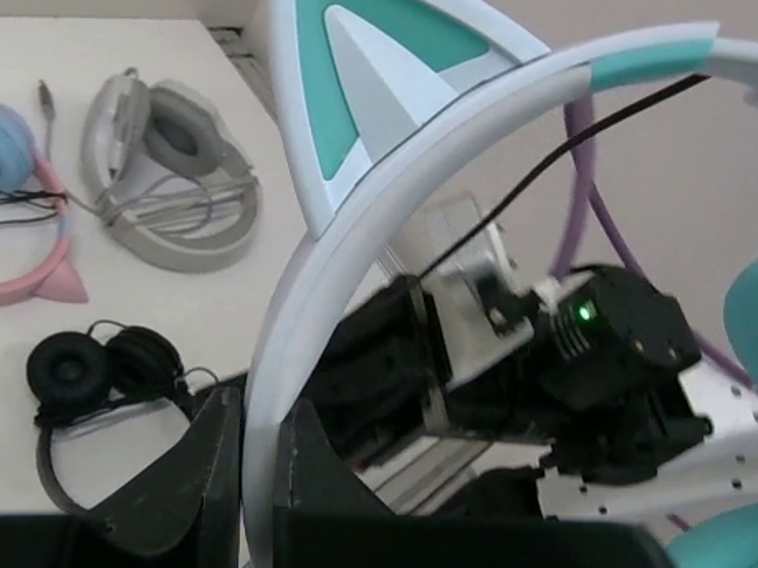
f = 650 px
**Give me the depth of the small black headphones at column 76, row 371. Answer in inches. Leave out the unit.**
21.2

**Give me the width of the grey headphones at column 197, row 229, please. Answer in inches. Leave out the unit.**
8.0

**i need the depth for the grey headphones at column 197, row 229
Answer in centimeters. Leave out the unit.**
74.2

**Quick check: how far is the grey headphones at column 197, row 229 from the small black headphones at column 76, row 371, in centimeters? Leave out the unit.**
26.3

